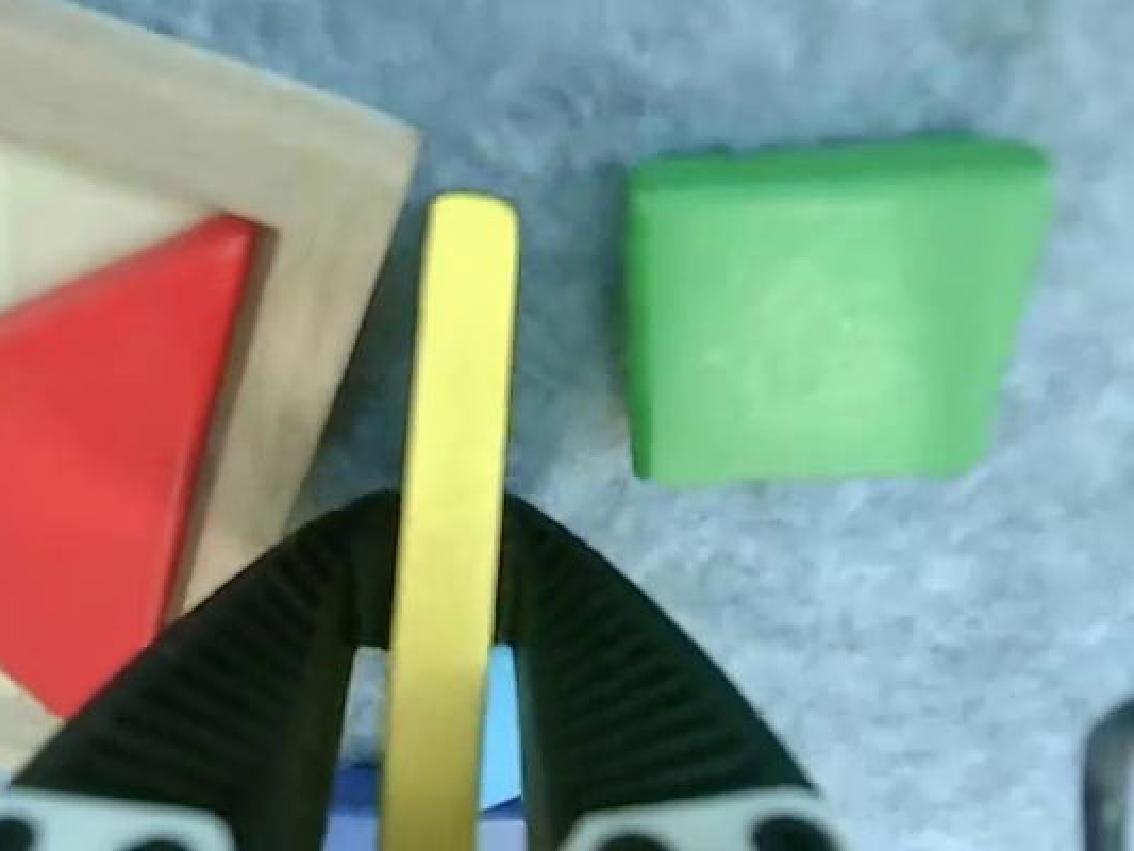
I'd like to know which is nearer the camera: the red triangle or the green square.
The green square

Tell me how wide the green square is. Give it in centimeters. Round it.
4 cm

